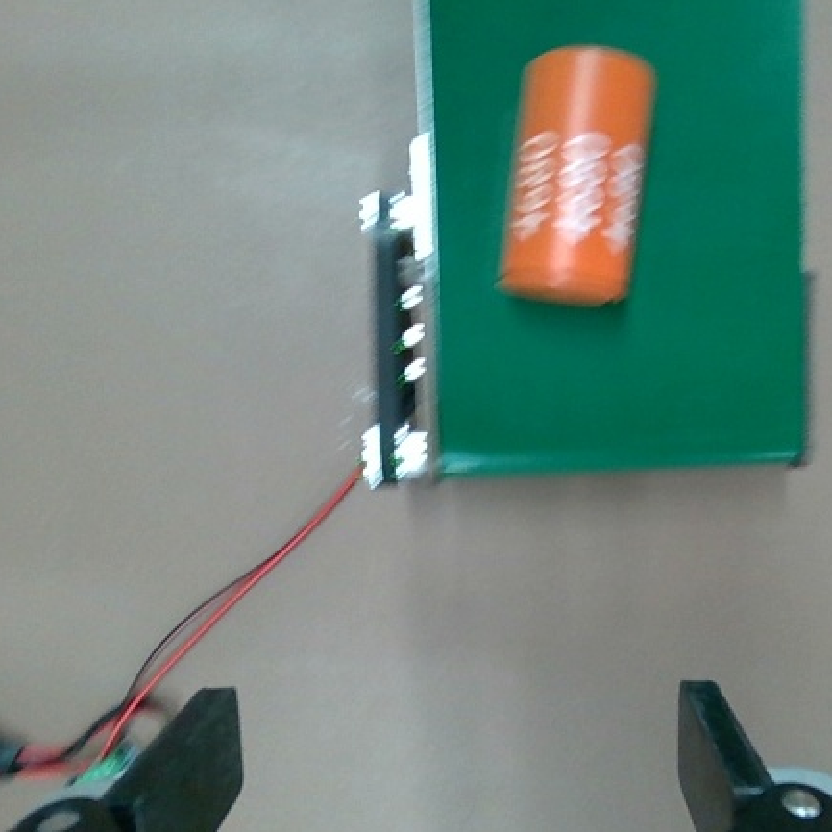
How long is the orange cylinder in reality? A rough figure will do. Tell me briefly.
About 4in.
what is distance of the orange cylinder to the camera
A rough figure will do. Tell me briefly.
It's roughly 11in from the lens.
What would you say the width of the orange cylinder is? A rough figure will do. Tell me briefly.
I'd put it at 2in.
